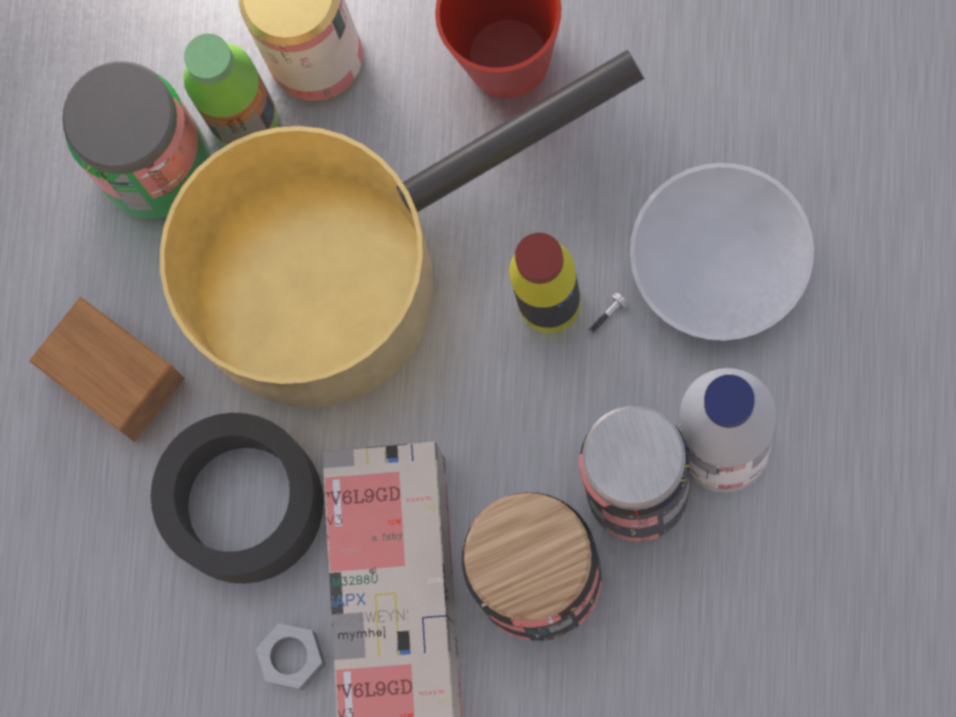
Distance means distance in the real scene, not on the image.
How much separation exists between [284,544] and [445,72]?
1.149ft

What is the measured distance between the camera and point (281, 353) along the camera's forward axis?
5.271ft

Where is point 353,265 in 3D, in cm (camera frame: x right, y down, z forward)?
(-8.4, -6.3, 161.5)

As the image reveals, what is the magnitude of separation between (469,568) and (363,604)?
0.089 m

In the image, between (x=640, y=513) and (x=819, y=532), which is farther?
(x=819, y=532)

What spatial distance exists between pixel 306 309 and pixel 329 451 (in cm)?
12.7

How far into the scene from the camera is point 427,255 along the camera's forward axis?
156.2 cm

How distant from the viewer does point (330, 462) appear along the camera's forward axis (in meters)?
1.526

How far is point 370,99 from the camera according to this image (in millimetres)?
1643

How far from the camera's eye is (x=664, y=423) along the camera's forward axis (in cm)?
143.5

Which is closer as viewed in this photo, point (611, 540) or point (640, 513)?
point (640, 513)

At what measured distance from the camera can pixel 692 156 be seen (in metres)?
1.616

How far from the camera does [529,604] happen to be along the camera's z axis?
4.744 ft

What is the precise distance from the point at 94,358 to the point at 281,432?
0.136 meters

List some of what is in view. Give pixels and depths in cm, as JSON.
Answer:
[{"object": "bottle", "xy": [545, 283], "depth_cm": 149.0}, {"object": "block", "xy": [107, 369], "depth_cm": 157.2}]

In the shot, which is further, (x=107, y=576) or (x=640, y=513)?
(x=107, y=576)

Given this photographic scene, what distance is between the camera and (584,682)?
1.548 meters

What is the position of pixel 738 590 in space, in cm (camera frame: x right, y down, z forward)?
(17.0, 15.1, 155.2)
